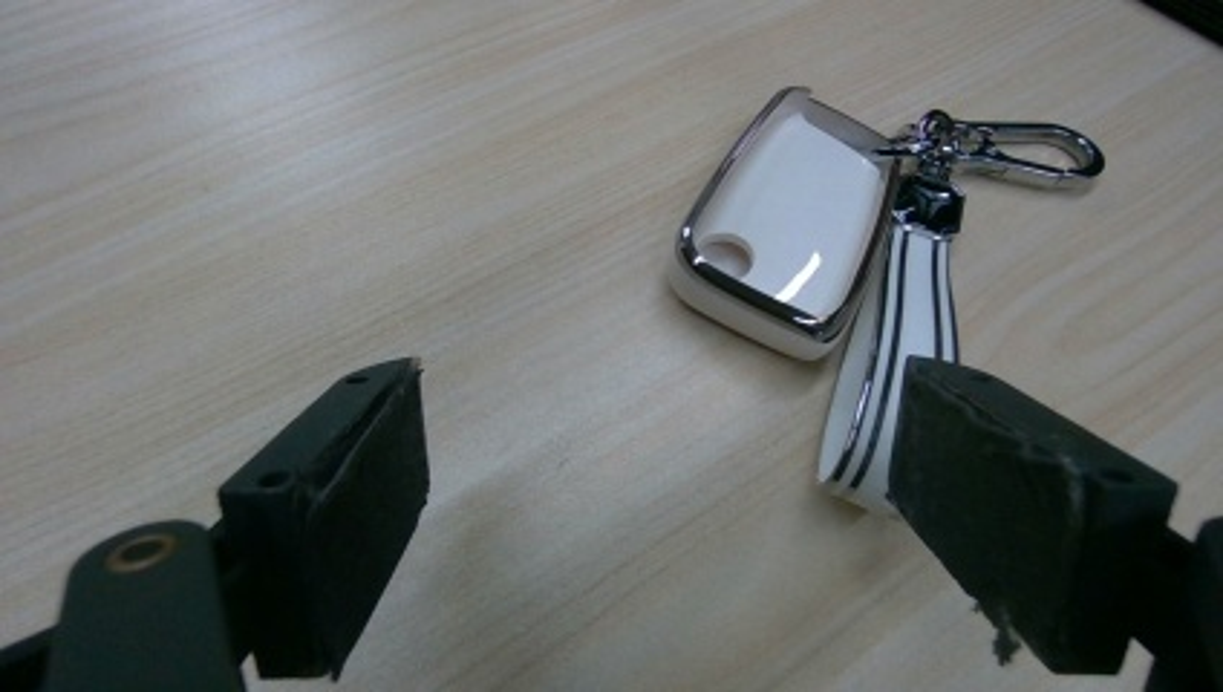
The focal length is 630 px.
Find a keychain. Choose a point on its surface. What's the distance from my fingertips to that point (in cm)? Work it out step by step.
Where the fingertips would meet: pixel (664, 387), depth ≈ 11.4 cm
Keychain: pixel (820, 223), depth ≈ 13.6 cm
Ahead = object depth − fingertip depth = 13.6 − 11.4 = 2.2 cm
Right of the fingertips ≈ 3.6 cm
Down from the fingertips ≈ -3.4 cm
Distance = √(ahead² + right² + down²) = √(2.2² + 3.6² + (-3.4)²) = 5.4 cm
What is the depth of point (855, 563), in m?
0.115
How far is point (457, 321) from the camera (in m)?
0.136
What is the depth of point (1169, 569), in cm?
6.0
